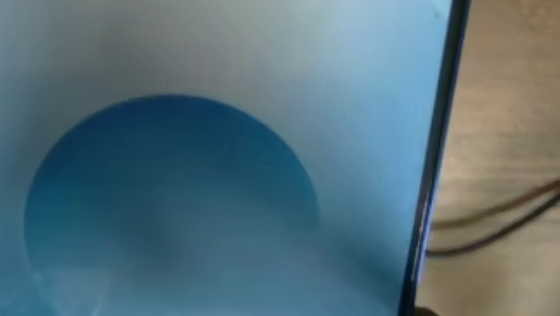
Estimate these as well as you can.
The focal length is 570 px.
Can you estimate how far the phone @ [175, 171] is from the surface at [557, 254], in cm? Just the number.
30.0
Can you estimate how far the surface at [314, 271] is from the surface at [222, 224], in cm? Just the number.
1.6
Can you estimate how far the surface at [259, 101] is from the surface at [143, 84], in cm? Just the number.
1.6
Can you estimate how far the surface at [210, 254] is from the surface at [309, 120], in cm? Just the number.
2.5
Is the surface at [210, 254] more than 4 cm from where the picture was taken? Return a boolean.
true
